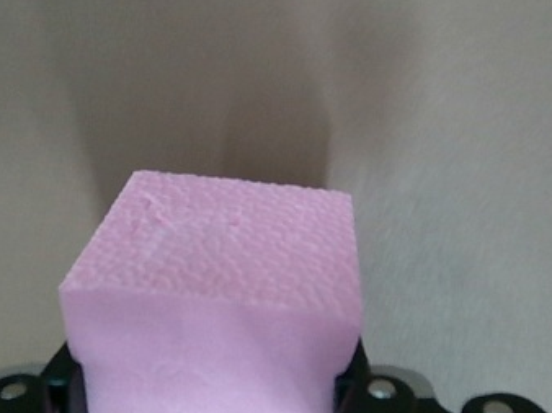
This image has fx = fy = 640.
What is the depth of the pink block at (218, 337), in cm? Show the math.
Actual size ≈ 5.8 cm
Edge pixels: (67, 337), (358, 337)
Size in the image = 358 - 67 = 291 px
Distance from the camera = focal length × actual size / size in the image = 640 × 5.8 / 291 = 12.8 cm
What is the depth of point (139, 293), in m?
0.121
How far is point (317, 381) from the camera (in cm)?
12.6
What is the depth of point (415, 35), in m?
0.181
